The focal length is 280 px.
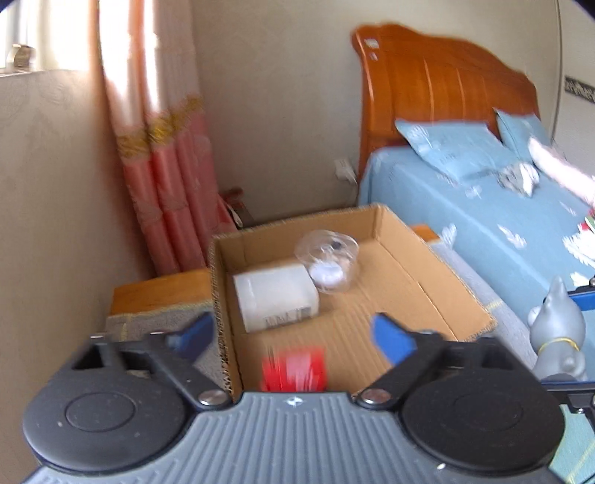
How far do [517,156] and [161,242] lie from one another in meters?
1.78

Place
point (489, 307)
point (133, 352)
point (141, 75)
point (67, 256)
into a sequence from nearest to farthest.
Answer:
point (133, 352) → point (67, 256) → point (489, 307) → point (141, 75)

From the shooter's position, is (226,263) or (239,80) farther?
(239,80)

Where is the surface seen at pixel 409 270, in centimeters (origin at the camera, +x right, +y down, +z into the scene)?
(15.7, 2.7, 35.6)

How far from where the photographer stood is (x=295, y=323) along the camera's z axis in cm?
30.2

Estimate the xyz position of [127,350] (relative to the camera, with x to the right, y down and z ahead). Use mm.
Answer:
(-57, 34, 78)

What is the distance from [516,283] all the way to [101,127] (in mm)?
1033

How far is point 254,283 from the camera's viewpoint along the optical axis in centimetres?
29.8

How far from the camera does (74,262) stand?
0.960 feet

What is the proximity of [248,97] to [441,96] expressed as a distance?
946mm

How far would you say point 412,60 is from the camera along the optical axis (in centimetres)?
100.3

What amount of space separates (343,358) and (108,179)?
519 mm

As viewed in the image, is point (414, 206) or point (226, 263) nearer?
point (226, 263)

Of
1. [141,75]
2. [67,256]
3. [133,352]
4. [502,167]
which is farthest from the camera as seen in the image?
[502,167]

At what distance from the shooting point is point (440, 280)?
0.29 meters

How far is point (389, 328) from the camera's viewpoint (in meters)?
0.12

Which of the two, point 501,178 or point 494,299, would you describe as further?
point 501,178

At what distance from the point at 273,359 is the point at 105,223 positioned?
38.8 cm

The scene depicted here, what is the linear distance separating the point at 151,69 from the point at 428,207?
89.6 centimetres

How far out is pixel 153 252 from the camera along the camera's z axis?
1.909 ft

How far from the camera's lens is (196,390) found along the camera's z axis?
0.203 ft

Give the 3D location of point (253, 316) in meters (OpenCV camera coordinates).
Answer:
(-0.042, 0.068, 0.276)

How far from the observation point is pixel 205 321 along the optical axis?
125mm
